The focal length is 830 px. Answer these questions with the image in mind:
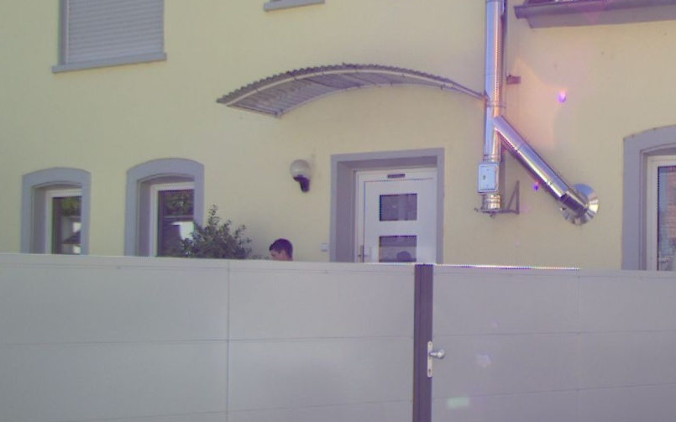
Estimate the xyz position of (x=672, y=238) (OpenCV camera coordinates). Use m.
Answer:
(3.04, 0.22, 7.15)

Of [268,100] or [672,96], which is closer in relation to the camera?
[672,96]

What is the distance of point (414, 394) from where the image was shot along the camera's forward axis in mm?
4679

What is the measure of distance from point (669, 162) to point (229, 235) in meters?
4.54

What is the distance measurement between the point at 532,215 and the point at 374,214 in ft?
6.21

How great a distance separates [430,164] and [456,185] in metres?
0.44

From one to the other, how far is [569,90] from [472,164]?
1.14m

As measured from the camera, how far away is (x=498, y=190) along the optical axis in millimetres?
7765

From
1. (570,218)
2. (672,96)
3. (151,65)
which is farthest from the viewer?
(151,65)

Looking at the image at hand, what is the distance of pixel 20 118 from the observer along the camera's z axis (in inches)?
447

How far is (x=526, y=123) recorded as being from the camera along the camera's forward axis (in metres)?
7.73

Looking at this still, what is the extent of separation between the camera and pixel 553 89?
25.0 feet

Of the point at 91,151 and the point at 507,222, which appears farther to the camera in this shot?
the point at 91,151

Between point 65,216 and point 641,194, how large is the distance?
8373 millimetres

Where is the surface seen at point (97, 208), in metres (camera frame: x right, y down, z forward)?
(-2.74, 0.00, 10.54)

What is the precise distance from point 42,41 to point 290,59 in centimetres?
446

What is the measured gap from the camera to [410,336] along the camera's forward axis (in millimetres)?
4656

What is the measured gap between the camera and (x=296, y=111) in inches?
360

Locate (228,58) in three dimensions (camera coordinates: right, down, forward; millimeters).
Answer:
(-1130, -1595, 9647)

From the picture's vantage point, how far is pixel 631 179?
23.4ft

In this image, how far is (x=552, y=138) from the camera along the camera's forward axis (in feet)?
24.7

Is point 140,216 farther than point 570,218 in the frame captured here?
Yes

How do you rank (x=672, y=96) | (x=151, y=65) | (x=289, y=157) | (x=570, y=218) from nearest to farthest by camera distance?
(x=672, y=96), (x=570, y=218), (x=289, y=157), (x=151, y=65)
